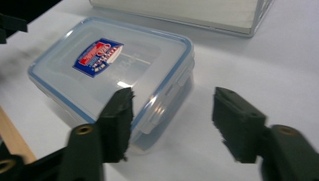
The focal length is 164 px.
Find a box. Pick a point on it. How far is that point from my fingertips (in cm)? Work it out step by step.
Where the fingertips would meet: pixel (172, 100), depth ≈ 11.2 cm
Box: pixel (116, 71), depth ≈ 17.0 cm
Ahead = object depth - fingertip depth = 17.0 - 11.2 = 5.8 cm
Right of the fingertips ≈ -5.3 cm
Down from the fingertips ≈ -2.6 cm
Total distance = sqrt(ahead^2 + right^2 + down^2) = sqrt(5.8^2 + (-5.3)^2 + (-2.6)^2) = 8.3 cm
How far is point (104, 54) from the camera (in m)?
0.188
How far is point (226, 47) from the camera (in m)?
0.241
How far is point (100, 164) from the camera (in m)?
0.053
